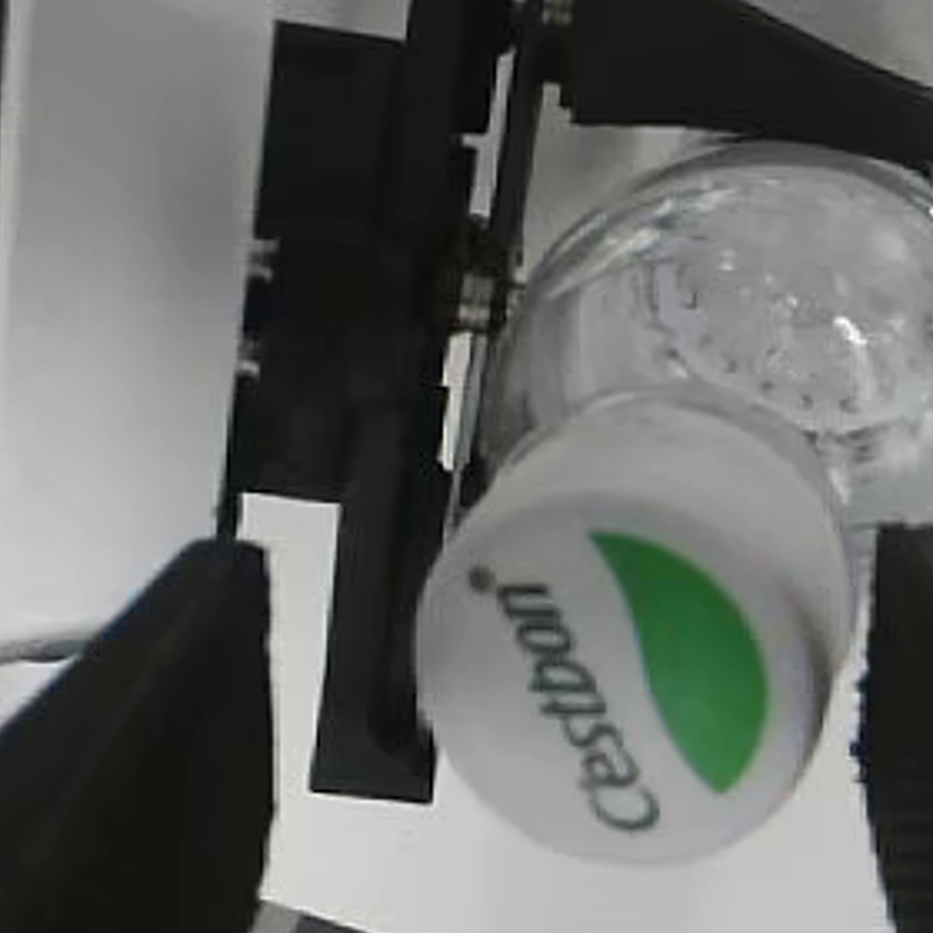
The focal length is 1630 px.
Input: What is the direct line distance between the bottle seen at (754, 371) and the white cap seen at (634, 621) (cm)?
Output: Somewhere around 6.3 cm.
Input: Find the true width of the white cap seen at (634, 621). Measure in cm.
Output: It measures about 3.3 cm.
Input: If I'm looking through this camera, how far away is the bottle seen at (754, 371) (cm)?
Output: Somewhere near 18.7 cm.
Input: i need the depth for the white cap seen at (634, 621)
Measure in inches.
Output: It's roughly 5.1 in from the lens.
